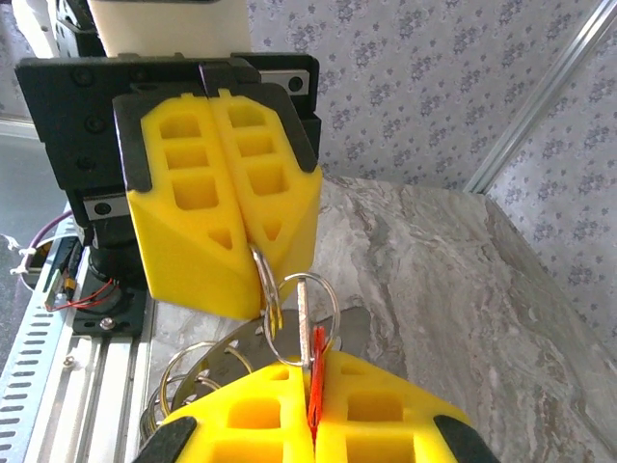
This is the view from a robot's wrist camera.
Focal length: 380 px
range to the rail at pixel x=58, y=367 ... 37.6 centimetres
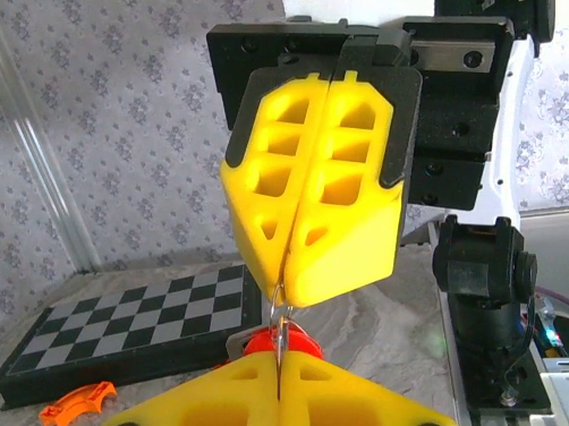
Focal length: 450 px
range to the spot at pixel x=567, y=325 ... 49.7 centimetres
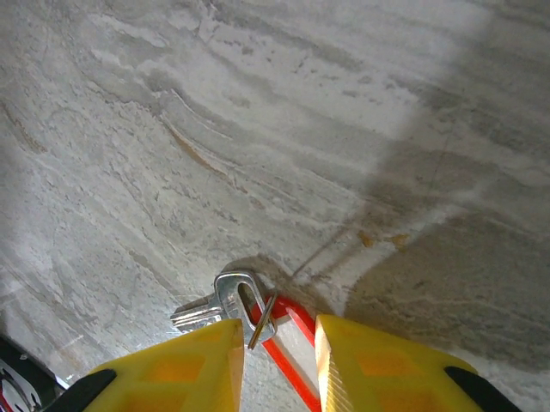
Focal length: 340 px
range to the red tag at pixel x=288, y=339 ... 10.6 centimetres
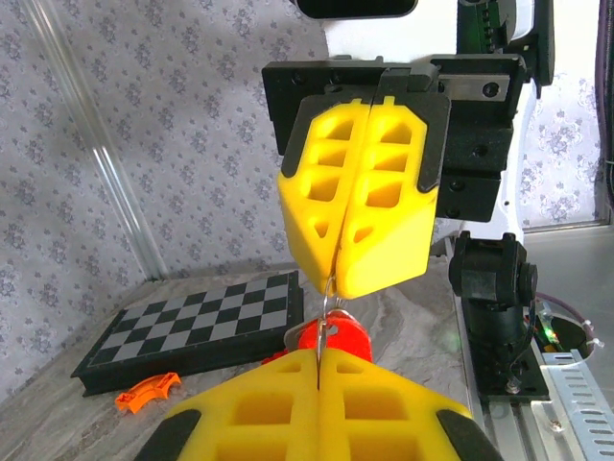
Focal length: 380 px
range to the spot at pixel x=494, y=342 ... 45.3 centimetres
